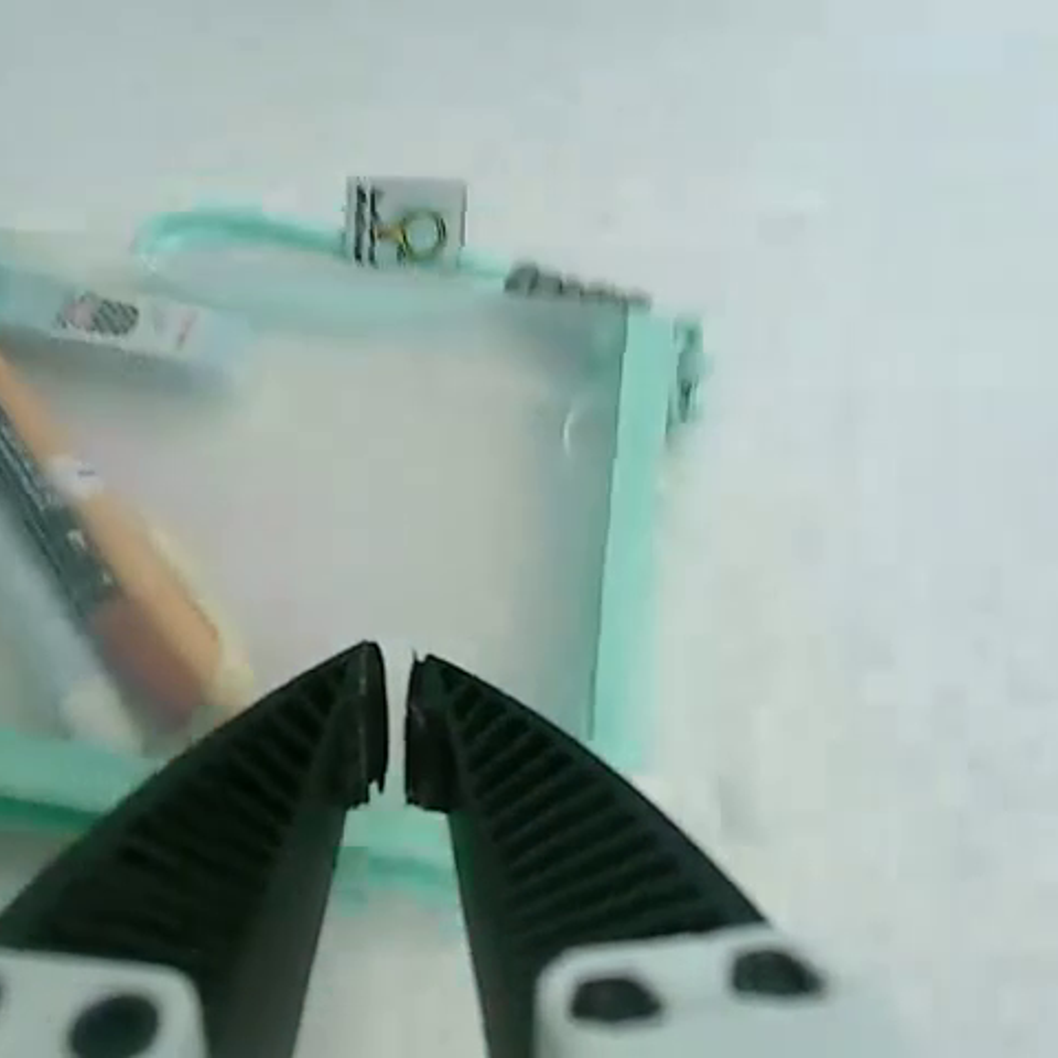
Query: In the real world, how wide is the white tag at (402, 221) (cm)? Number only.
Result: 3.1
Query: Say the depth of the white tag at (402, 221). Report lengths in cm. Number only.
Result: 26.7
